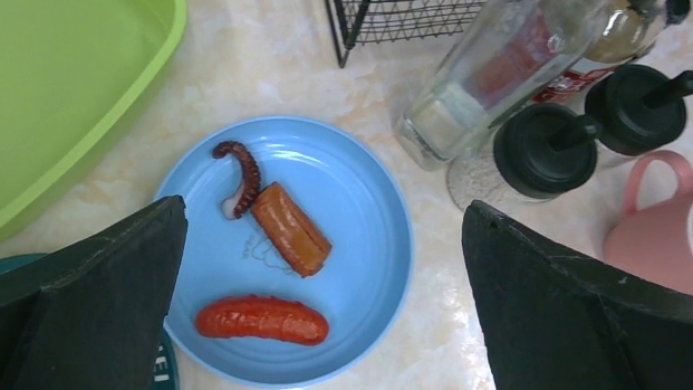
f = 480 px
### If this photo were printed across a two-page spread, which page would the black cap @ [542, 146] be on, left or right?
right

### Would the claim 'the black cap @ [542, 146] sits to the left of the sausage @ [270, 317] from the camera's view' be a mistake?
yes

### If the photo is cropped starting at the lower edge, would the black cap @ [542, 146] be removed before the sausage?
no

